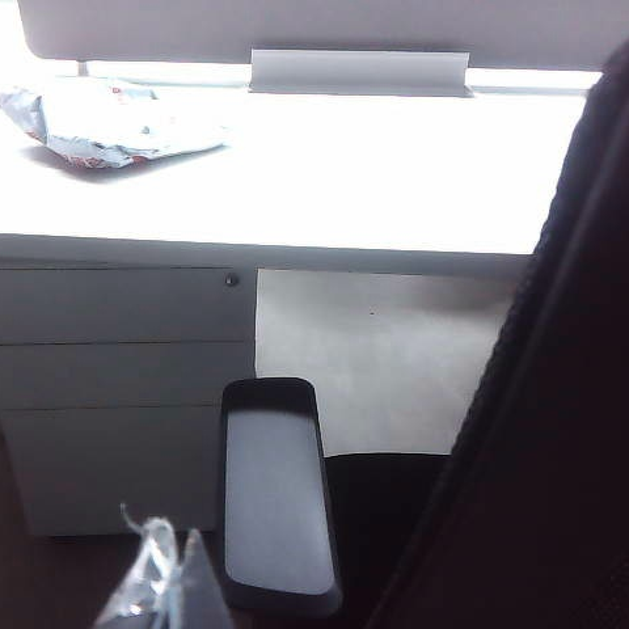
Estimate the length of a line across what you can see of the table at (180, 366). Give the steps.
Actual span ≈ 72.2 cm
Edge pixels: (173, 517), (193, 89)
Span in the image = sqrt((193 - 173)^2 + (517 - 89)^2) = 428 px
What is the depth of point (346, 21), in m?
1.026
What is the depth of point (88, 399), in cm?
89.3
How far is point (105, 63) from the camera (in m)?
1.097
